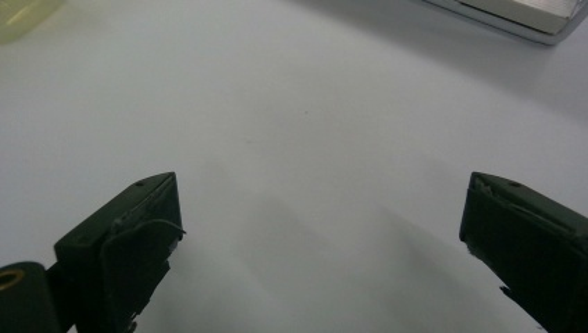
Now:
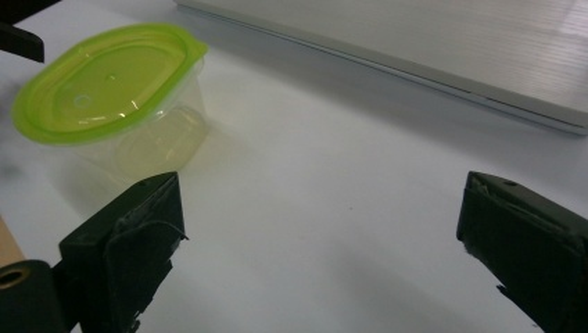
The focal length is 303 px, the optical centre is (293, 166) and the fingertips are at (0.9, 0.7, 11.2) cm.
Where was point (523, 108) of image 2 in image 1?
[495, 14]
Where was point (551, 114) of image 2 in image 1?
[522, 20]
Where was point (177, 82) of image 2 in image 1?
out of view
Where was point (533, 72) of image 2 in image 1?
out of view
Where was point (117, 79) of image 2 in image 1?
out of view
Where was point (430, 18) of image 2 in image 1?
out of view
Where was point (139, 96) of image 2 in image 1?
out of view
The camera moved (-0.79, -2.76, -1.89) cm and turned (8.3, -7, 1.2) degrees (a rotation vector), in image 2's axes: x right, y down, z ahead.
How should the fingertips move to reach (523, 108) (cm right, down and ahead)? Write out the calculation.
Same point in image 1: (495, 14)
Lens distortion: small
Without the rotation = (495, 14) rotated by (-8.3, 7, -1.2) degrees = (535, 50)
Shift in y = 50 − 108 = -58 px
Pixels from centre = 50 − 166 = -116 px
Depth = (focal length × move down − pixels from centre × move ahead) ÷ shift = (303 × (-2.76) − (-116) × (-1.89)) ÷ (-58) = (-836.28 − 219.24) ÷ (-58) = -1055.52 ÷ (-58) = 18.2 cm
Right of the camera ≈ 14.0 cm
Down from the camera ≈ -3.5 cm
From the fingertips = (right, down, depth) − fingertips = (14.0, -3.5, 18.2) − (0.9, 0.7, 11.2) = (13.1, -4.2, 7.0) cm
Between the fingers? no
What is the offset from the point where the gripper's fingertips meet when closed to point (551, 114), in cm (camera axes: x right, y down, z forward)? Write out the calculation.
Same point in image 1: (522, 20)
Lens distortion: small
Without the rotation = (522, 20) rotated by (-8.3, 7, -1.2) degrees = (566, 54)
Shift in y = 54 − 114 = -60 px
Pixels from centre = 54 − 166 = -112 px
Depth = (focal length × move down − pixels from centre × move ahead) ÷ shift = (303 × (-2.76) − (-112) × (-1.89)) ÷ (-60) = (-836.28 − 211.68) ÷ (-60) = -1047.96 ÷ (-60) = 17.5 cm
Right of the camera ≈ 15.1 cm
Down from the camera ≈ -3.0 cm
From the fingertips = (right, down, depth) − fingertips = (15.1, -3.0, 17.5) − (0.9, 0.7, 11.2) = (14.2, -3.7, 6.3) cm
Between the fingers? no
